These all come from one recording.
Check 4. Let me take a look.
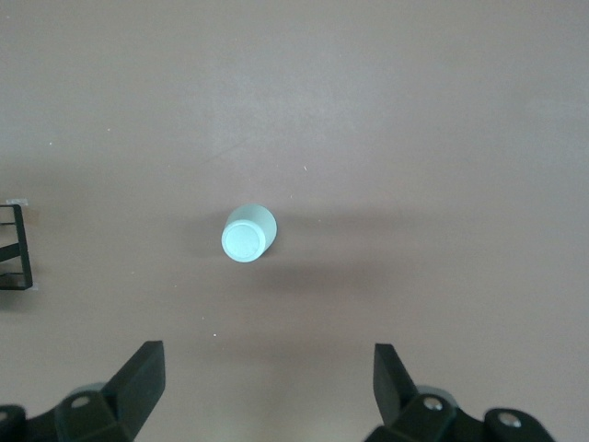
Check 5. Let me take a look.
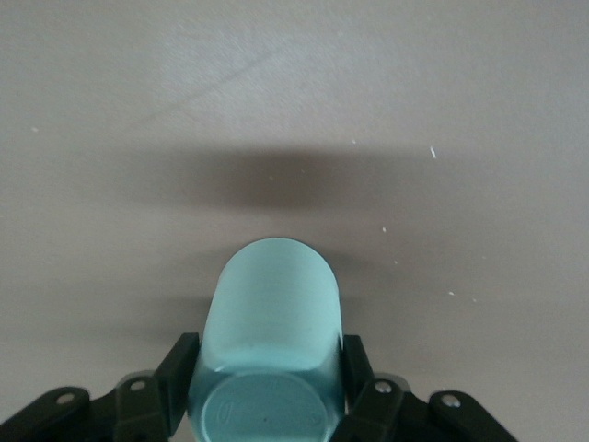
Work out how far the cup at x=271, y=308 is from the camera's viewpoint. 136 mm from the camera.
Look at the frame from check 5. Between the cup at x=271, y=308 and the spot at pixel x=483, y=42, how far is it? 152 mm
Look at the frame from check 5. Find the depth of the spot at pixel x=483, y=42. About 162 mm.
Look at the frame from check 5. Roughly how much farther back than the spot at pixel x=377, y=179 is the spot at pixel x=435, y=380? Looks like 32 mm.
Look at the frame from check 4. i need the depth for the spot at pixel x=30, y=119 Its depth is about 502 mm.
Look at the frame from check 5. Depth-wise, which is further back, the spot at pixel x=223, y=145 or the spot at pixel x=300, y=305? It would be the spot at pixel x=223, y=145.
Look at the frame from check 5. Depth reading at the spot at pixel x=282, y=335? Looks like 124 mm.
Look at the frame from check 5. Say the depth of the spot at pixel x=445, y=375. Close to 210 mm.
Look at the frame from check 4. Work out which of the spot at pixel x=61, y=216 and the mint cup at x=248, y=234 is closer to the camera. The mint cup at x=248, y=234 is nearer.
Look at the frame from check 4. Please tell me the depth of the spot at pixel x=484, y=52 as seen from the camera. The camera is 483 mm from the spot at pixel x=484, y=52.
